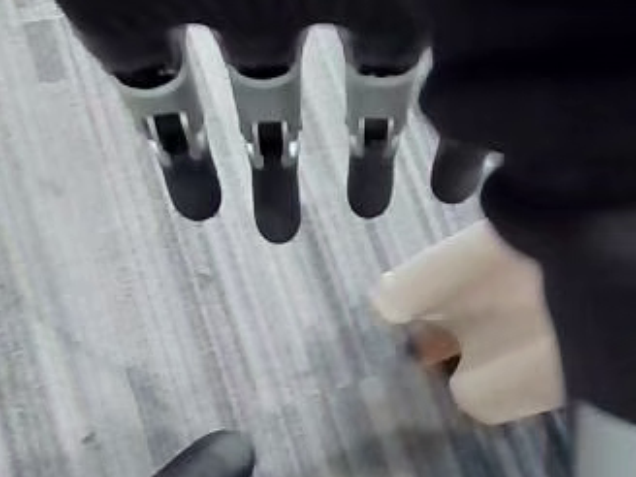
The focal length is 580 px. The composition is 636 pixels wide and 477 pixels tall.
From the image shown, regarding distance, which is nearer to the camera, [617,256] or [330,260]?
[617,256]

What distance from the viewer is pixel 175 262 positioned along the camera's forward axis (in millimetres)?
621

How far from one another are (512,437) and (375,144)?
577 millimetres

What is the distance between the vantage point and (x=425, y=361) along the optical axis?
637 mm

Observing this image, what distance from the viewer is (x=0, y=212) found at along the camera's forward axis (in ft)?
1.961

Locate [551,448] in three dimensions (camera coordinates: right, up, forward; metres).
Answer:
(0.264, -0.238, 0.648)

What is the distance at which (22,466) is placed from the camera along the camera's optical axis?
0.518m

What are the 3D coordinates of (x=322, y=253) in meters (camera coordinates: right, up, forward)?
(0.005, -0.017, 0.664)

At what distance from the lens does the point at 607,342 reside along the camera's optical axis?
66mm

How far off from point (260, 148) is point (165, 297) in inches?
18.47

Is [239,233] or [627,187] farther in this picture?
[239,233]

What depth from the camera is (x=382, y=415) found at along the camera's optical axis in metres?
0.617

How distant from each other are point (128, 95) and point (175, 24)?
0.046 m

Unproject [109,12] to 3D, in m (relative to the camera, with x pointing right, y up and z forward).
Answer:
(-0.029, 0.031, 0.084)

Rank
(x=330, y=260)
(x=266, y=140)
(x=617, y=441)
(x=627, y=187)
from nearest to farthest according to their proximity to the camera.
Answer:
(x=627, y=187)
(x=617, y=441)
(x=266, y=140)
(x=330, y=260)

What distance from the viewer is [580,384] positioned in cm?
7.7

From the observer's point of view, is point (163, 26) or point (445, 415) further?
point (445, 415)

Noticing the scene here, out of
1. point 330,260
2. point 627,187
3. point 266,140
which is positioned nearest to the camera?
point 627,187

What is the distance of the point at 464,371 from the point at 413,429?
0.538 ft

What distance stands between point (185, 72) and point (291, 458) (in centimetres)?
52.2

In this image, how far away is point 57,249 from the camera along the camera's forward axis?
59.7 centimetres

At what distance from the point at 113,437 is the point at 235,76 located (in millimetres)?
499

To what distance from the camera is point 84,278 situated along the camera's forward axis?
1.947 feet
